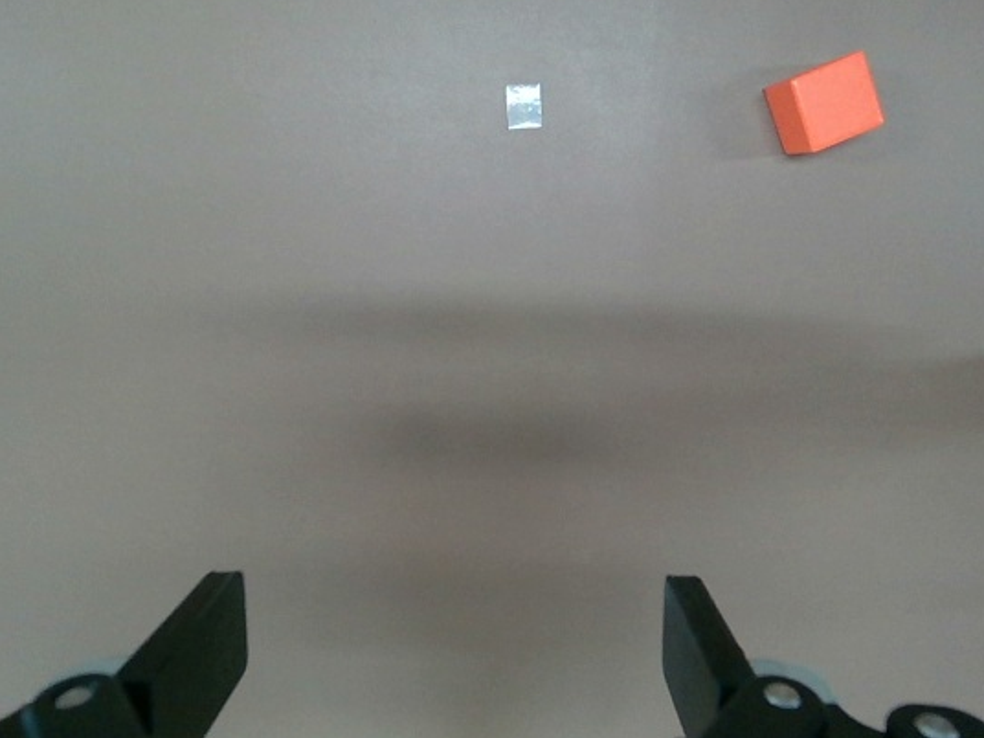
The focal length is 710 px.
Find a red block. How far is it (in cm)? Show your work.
Pixel: (828, 103)
Endpoints: (812, 70), (840, 142)
Span in pixels = sqrt((840 - 812)^2 + (142 - 70)^2) = 77 px
Physical span: about 4.9 cm
Depth = focal length * physical span / span in pixels = 710 * 4.9 / 77 = 45.2 cm
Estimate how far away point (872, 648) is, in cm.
58.2
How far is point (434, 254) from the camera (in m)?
0.52
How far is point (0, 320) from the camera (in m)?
0.54
